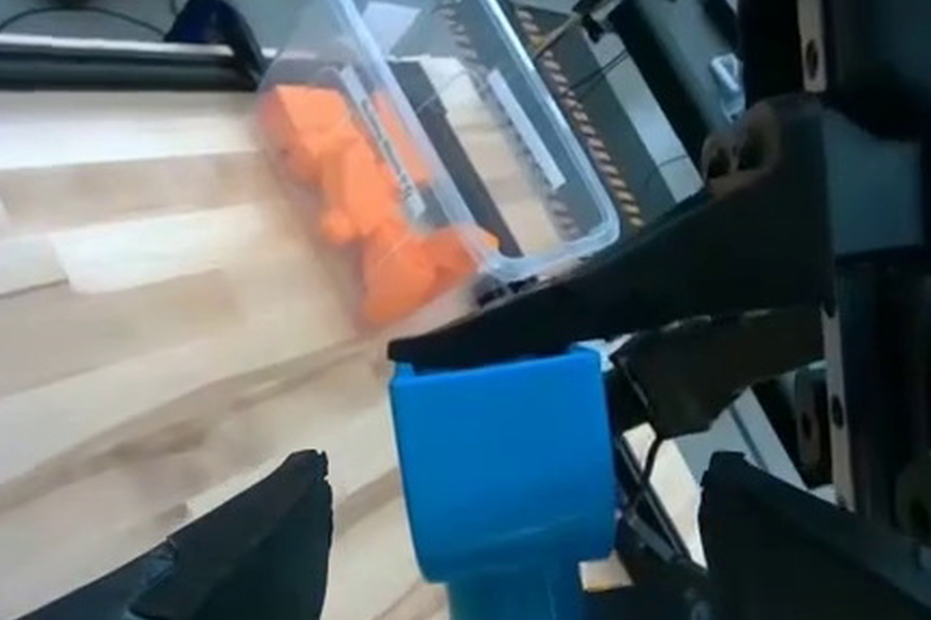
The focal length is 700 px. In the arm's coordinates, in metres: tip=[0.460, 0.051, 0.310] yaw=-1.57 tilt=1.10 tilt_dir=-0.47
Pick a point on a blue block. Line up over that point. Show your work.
Blue block: pixel (500, 489)
Going straight down, the gripper lands at: (520, 483)
Error right in the image ≈ -0.007 m
Error up in the image ≈ -0.004 m
Image right, in the arm's axes = (cos(yaw), sin(yaw)) = (cos(-1.57), sin(-1.57)) = (0.001, -1.000)
Image up, in the arm's axes = (-sin(yaw), cos(yaw)) = (1.000, 0.001)
Move = error right · image right + error up · image up = -0.007 · (0.001, -1.000) + (-0.004) · (1.000, 0.001) = (-0.004, 0.007) m
New position = tip + move = (0.460, 0.051) + (-0.004, 0.007) = (0.456, 0.058) m
Length of the move = √((-0.004)² + 0.007²) = 0.008 m
Lined up to begin with (within 0.02 m)? 0.008 < 0.02, so yes
